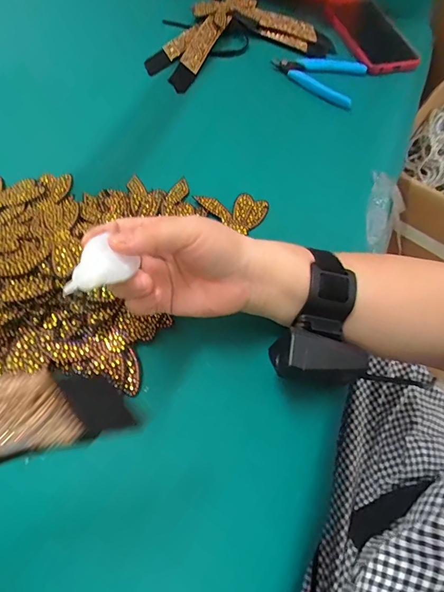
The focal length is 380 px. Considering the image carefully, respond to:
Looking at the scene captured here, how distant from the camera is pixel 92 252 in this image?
9.31 inches

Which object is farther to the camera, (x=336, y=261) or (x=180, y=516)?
(x=180, y=516)

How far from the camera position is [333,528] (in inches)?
15.66

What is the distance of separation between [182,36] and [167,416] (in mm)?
484

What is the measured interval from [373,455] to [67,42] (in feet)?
2.177

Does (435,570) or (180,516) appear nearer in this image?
(435,570)

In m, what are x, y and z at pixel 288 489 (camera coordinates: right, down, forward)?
(0.064, 0.186, 0.369)

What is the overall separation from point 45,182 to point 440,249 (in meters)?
0.533

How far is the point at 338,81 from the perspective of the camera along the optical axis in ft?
1.515

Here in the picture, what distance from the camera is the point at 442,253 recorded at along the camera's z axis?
1.863ft

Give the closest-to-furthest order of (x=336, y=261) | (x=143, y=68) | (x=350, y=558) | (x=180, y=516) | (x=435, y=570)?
(x=435, y=570), (x=336, y=261), (x=180, y=516), (x=350, y=558), (x=143, y=68)

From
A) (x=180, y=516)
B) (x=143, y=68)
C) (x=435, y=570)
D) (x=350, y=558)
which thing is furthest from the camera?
(x=143, y=68)

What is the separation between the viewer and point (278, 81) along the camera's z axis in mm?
496

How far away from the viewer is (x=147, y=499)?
339 millimetres

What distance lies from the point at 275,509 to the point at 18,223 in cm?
36.2

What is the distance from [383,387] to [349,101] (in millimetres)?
342

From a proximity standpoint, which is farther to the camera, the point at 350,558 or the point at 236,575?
the point at 350,558

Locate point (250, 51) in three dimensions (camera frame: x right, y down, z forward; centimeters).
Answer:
(3.7, -32.0, 50.3)

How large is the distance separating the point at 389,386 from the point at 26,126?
1.876 feet

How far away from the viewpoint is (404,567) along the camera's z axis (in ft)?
0.755

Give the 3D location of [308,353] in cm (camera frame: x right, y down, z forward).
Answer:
(6.1, 4.1, 27.2)

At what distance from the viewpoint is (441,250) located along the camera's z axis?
0.564 m

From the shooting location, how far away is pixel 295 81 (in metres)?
0.480
